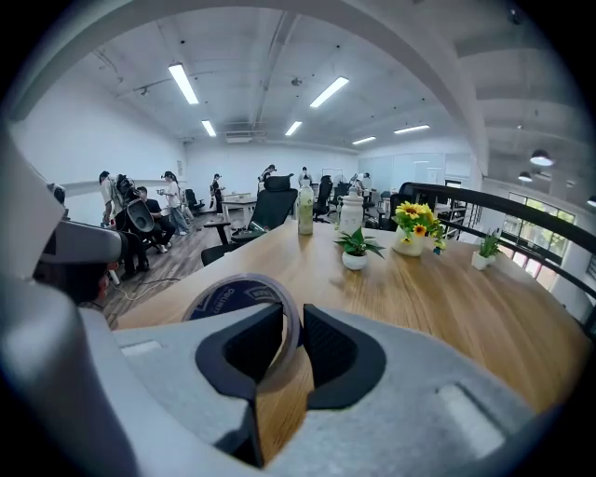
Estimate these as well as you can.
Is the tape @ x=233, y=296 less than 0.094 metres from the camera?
no
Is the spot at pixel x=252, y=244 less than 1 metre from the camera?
yes
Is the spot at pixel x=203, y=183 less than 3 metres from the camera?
no
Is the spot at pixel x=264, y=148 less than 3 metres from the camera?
no
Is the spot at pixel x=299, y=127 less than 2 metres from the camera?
no
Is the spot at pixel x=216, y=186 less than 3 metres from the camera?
no
